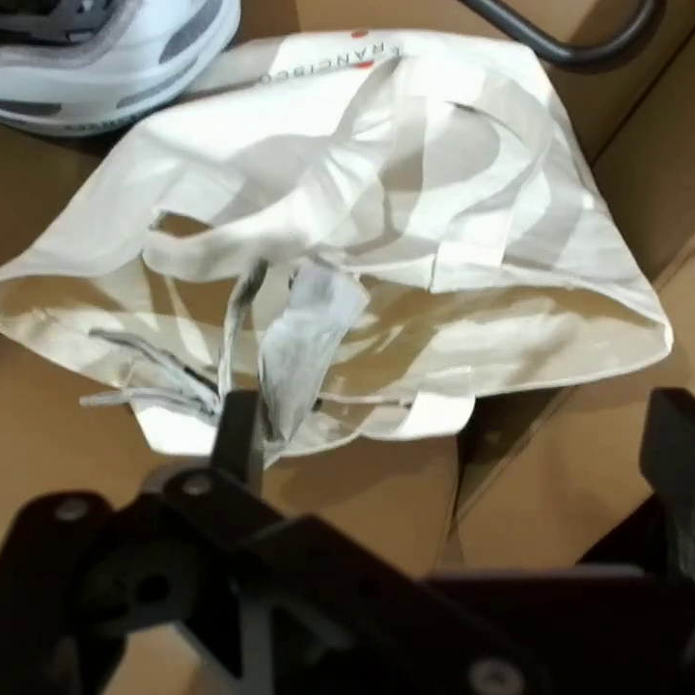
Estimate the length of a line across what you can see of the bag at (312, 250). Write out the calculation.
Real size ≈ 39.6 cm
Endpoints: (30, 348), (582, 158)
Size in the image = √((582 − 30)² + (348 − 158)²) = 584 px
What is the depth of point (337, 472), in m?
0.485
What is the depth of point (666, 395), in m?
0.152
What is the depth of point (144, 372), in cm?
42.1
